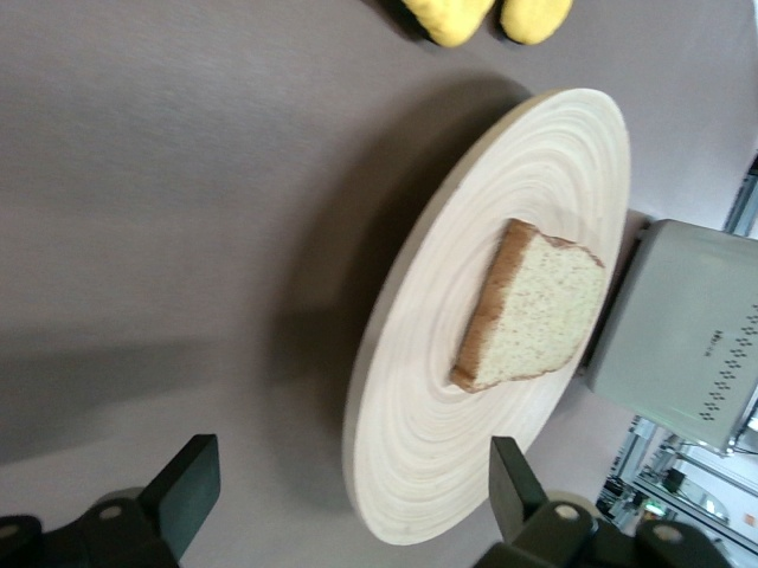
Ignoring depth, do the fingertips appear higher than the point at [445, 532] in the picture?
yes
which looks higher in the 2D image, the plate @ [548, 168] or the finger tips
the plate @ [548, 168]
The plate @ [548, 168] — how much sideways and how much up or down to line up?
right by 11.3 centimetres / up by 12.6 centimetres
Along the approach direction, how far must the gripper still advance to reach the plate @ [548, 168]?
13.0 centimetres
